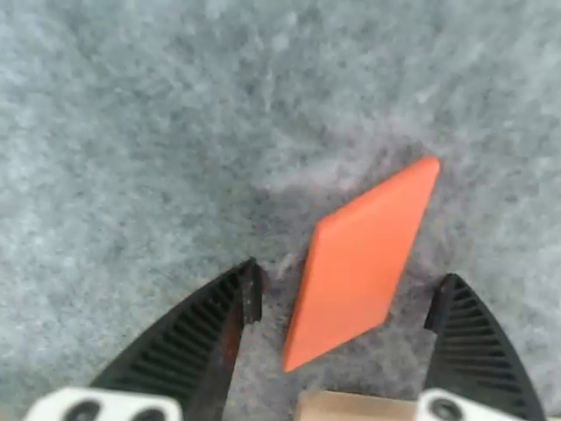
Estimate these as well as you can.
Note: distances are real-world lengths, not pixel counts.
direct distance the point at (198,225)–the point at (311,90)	4.6 cm.
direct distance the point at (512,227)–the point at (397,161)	3.9 cm.
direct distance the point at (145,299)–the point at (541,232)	11.4 cm.
